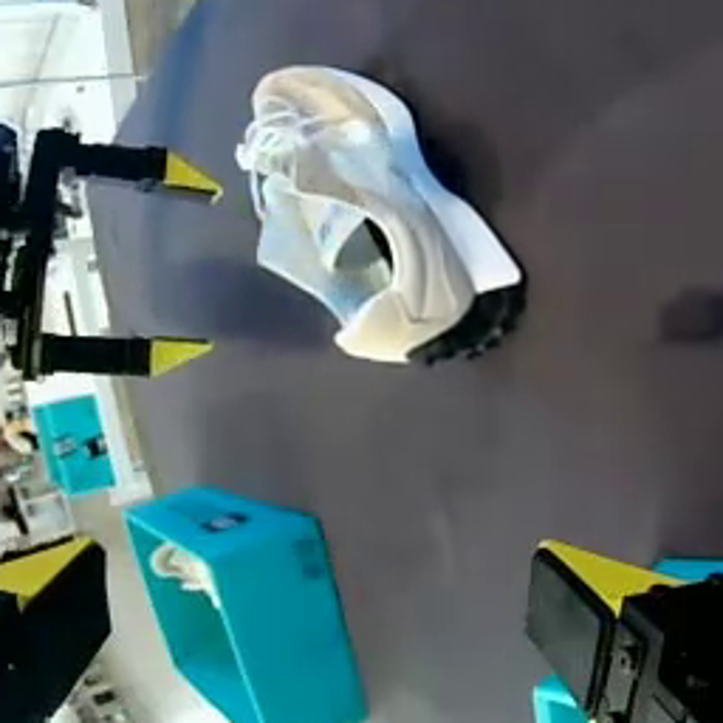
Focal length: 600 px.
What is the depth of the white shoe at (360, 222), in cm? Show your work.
Actual size ≈ 12.3 cm
Edges: (286, 275), (429, 174)
Apparent size = √((429 − 286)² + (275 − 174)²) = 175 px
Distance = focal length × actual size / apparent size = 600 × 12.3 / 175 = 42.2 cm
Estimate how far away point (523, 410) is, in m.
0.393
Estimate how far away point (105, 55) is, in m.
2.777
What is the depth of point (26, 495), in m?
6.620
